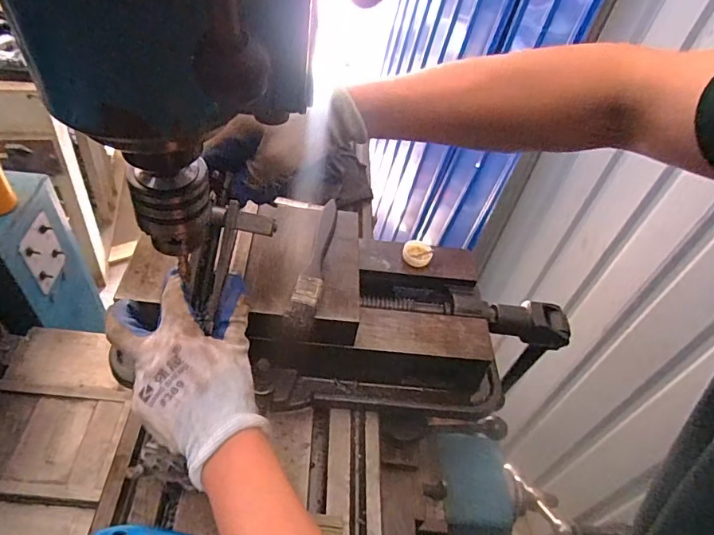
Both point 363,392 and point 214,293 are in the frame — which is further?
point 363,392

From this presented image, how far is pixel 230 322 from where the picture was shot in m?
0.391

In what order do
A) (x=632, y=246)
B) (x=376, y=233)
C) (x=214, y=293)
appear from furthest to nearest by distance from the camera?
(x=376, y=233) → (x=632, y=246) → (x=214, y=293)

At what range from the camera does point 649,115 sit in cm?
35.6

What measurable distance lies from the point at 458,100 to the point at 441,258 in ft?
0.665

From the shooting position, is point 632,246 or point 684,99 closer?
point 684,99

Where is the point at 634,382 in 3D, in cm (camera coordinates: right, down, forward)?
(53.2, 22.2, 97.6)

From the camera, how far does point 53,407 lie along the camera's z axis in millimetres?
607

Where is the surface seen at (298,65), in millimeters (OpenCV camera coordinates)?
(-26, -90, 211)

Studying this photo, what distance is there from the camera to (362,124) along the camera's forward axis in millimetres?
399

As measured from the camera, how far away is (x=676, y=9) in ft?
2.645

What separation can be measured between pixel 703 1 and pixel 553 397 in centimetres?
76.5

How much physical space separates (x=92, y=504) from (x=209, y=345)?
0.360 m

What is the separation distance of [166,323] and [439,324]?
268mm

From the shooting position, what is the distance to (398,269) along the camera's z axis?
54.2cm

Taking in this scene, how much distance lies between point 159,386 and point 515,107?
13.85 inches

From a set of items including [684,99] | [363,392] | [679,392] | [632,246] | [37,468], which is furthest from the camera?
[632,246]

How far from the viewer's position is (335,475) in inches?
17.65

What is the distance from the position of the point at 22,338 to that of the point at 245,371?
20.15 inches

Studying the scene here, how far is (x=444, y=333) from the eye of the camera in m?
0.492

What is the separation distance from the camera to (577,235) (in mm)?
1050

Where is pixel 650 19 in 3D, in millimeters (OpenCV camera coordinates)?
(553, -471, 961)
